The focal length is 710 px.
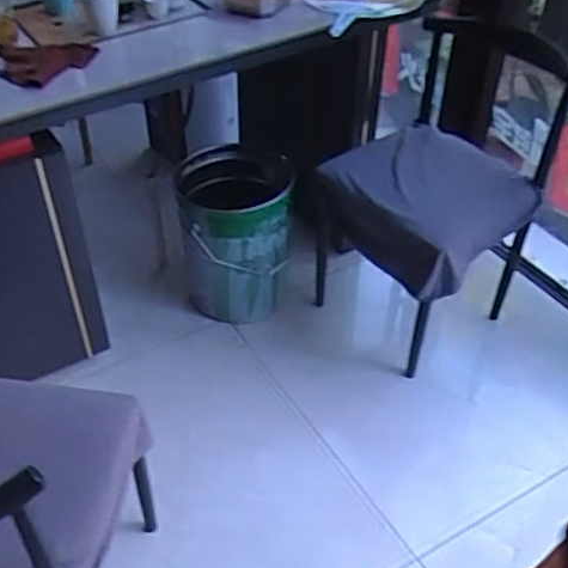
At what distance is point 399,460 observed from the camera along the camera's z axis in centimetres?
160.5

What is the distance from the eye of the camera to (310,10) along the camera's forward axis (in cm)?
158.0

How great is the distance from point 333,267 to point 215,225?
450 mm

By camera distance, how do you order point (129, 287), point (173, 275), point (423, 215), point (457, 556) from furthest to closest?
point (173, 275) > point (129, 287) > point (423, 215) > point (457, 556)

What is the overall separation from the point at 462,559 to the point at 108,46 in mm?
1281

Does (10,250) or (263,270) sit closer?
(10,250)

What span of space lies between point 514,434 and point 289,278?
2.229 feet

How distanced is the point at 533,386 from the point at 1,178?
4.398ft

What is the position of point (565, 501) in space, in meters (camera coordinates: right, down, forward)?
(0.594, 0.461, 1.507)

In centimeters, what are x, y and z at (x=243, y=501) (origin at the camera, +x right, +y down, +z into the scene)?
(-8.7, 46.4, 148.7)

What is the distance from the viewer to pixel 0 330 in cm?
158.7

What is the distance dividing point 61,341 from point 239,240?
494 mm

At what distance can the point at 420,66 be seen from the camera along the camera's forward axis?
228.4 centimetres

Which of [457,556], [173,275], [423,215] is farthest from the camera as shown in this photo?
[173,275]

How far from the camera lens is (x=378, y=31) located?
159.1 cm

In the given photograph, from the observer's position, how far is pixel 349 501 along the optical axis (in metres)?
1.51

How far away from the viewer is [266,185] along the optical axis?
76.23 inches

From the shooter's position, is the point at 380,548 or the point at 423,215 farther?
the point at 423,215

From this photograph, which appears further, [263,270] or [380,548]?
[263,270]

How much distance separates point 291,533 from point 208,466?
0.799ft

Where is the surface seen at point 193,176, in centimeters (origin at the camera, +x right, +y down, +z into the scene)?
(-24.1, -28.4, 187.9)

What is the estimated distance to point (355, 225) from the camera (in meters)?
1.59

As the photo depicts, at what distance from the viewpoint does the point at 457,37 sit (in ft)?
5.40
